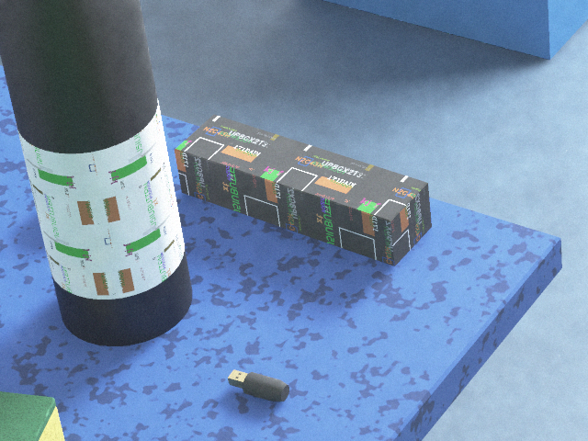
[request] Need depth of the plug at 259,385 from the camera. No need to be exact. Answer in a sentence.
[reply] Its depth is about 1.3 metres.
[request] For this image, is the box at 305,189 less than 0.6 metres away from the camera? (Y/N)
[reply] N.
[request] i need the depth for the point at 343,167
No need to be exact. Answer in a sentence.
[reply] I'd estimate 1.4 metres.
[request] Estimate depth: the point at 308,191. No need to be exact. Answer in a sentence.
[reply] I'd say 1.4 metres.
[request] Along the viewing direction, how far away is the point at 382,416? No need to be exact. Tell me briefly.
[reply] Maybe 1.3 metres.
